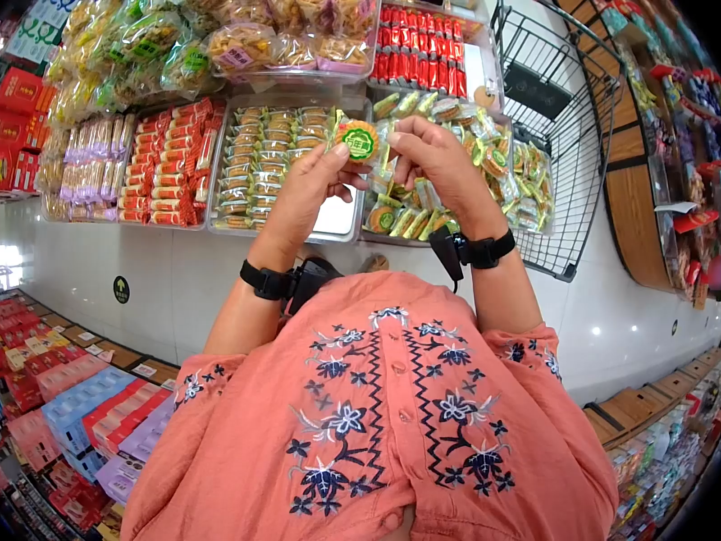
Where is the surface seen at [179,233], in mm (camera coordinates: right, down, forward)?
(-1018, -207, 1317)

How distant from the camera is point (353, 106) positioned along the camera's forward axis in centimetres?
51.3

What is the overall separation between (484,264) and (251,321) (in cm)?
28.6

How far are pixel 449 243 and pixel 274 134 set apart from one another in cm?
40.1

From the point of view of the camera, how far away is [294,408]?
17.3 cm

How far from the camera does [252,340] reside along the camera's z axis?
1.027 feet

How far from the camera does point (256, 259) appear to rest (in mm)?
306

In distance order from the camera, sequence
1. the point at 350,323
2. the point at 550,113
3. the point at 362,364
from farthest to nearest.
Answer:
the point at 550,113 > the point at 350,323 > the point at 362,364

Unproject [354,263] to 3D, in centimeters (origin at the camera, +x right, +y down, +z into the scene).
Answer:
(-2.9, -3.4, 127.2)

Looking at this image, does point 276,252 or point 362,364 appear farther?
point 276,252

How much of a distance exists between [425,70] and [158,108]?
2.003 feet

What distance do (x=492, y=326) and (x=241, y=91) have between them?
2.124 ft

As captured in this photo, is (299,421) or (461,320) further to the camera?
(461,320)

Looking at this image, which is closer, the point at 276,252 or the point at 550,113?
the point at 276,252

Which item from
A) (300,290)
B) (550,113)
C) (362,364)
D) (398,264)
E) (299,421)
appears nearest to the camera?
(299,421)

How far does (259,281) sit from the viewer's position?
31.0 centimetres

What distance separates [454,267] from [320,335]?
194 millimetres

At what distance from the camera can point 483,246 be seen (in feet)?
0.974

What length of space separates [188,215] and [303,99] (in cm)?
34.4

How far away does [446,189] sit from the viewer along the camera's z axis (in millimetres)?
288

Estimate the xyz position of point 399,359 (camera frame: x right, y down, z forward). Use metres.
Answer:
(0.032, 0.072, 0.218)

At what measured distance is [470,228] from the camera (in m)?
0.304

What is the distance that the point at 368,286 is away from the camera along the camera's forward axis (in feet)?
1.200
